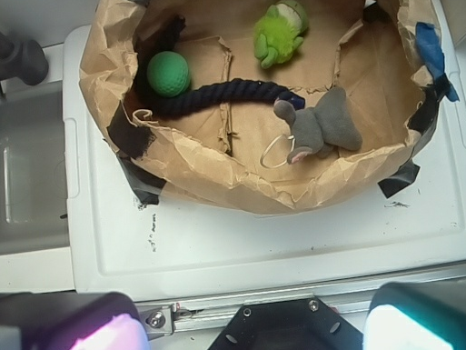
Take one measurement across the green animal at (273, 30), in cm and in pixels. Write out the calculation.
Actual size ≈ 4.4 cm
Edge pixels: (260, 19), (296, 48)
Apparent size = √((296 − 260)² + (48 − 19)²) = 46 px
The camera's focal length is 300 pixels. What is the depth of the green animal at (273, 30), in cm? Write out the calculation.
Distance from the camera = focal length × actual size ÷ apparent size = 300 × 4.4 ÷ 46 = 28.7 cm
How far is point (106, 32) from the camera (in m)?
0.197
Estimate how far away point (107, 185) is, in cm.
29.8
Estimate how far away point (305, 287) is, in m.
0.284
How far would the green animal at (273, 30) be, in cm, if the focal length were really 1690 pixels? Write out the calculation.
Distance from the camera = focal length × actual size ÷ apparent size = 1690 × 4.4 ÷ 46 = 161.7 cm
